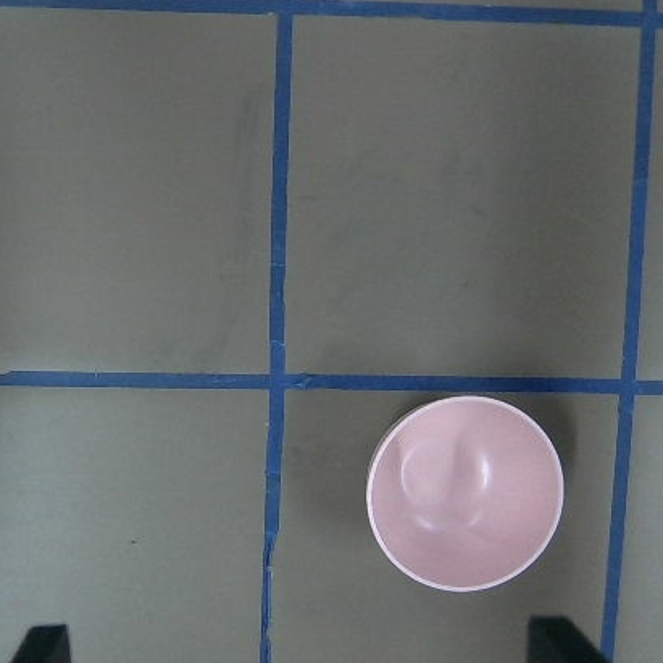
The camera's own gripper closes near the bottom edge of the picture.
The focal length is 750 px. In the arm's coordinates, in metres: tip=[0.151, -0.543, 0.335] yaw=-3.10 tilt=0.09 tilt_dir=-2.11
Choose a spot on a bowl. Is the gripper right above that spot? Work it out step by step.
Bowl: at (467, 486)
Going straight down, the gripper lands at: (238, 440)
Gap right in the picture: about 0.151 m
Gap up in the picture: about -0.034 m
Picture right, in the arm's axes = (cos(yaw), sin(yaw)) = (cos(-3.10), sin(-3.10)) = (-0.999, -0.042)
Picture up, in the arm's axes = (-sin(yaw), cos(yaw)) = (0.042, -0.999)
Move = gap right * picture right + gap up * picture up = 0.151 * (-0.999, -0.042) + (-0.034) * (0.042, -0.999) = (-0.152, 0.028) m
Goal = tip + move = (0.151, -0.543) + (-0.152, 0.028) = (-0.001, -0.515) m
Length of the move = sqrt((-0.152)^2 + 0.028^2) = 0.155 m
Lined up (within 0.02 m)? 0.155 >= 0.02, so no
